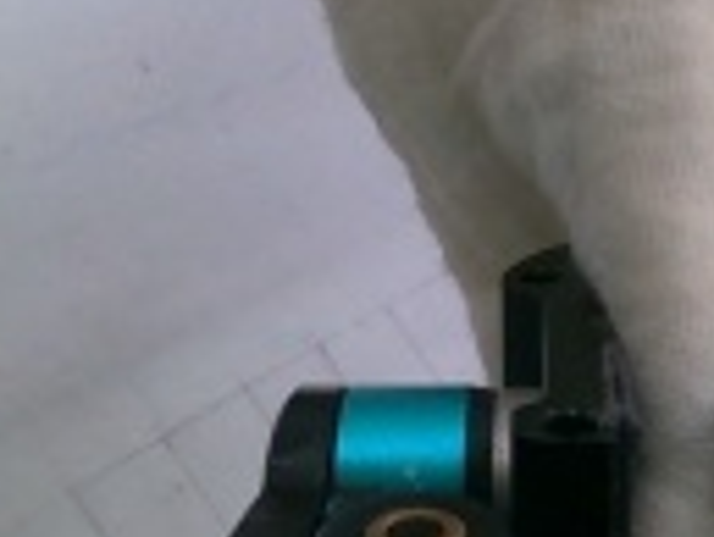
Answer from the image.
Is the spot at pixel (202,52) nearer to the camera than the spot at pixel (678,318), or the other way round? spot at pixel (678,318)
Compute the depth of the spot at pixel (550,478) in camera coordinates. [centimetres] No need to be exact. 8
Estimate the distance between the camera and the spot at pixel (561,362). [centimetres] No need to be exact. 8
